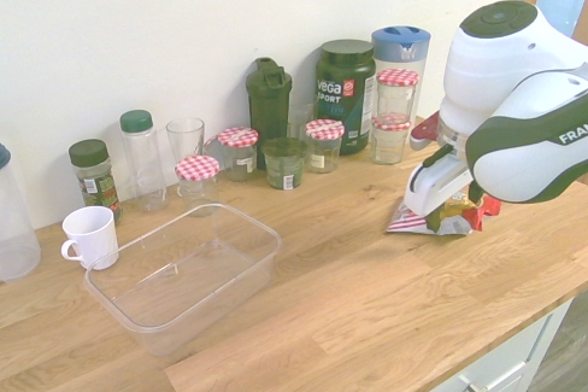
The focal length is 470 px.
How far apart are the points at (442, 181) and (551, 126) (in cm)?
21.3
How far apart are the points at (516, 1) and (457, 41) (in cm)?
6.5
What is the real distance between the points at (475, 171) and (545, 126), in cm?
8.3
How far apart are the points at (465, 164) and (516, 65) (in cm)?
16.1
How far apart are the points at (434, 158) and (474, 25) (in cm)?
16.3
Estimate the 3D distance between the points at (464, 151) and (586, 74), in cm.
15.4
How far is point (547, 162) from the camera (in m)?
0.422
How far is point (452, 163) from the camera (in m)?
0.608
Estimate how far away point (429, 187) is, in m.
0.608
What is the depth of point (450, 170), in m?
0.608
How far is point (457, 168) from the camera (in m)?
0.613
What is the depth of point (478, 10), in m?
0.501
